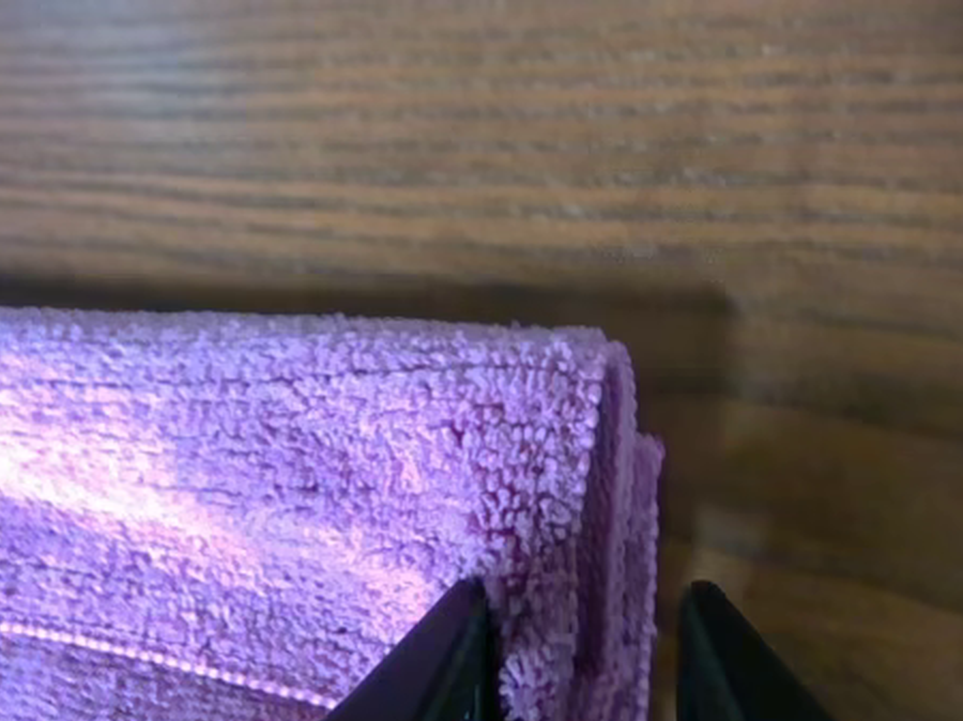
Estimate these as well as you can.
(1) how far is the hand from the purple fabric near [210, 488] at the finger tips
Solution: About 7.2 cm straight-line.
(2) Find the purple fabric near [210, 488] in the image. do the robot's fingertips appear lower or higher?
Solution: The robot's fingertips are lower in the image.
